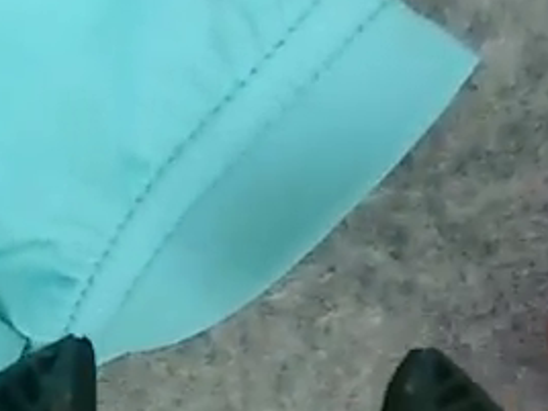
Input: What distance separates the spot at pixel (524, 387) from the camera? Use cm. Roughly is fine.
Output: approximately 22 cm
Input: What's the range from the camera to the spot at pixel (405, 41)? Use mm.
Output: approximately 186 mm
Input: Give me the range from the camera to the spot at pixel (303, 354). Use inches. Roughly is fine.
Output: approximately 8 in
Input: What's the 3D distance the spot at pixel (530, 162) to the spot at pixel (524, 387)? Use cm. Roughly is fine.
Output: approximately 5 cm
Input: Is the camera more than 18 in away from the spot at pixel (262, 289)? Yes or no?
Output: no
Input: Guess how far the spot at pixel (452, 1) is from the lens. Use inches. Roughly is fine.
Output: approximately 7 in
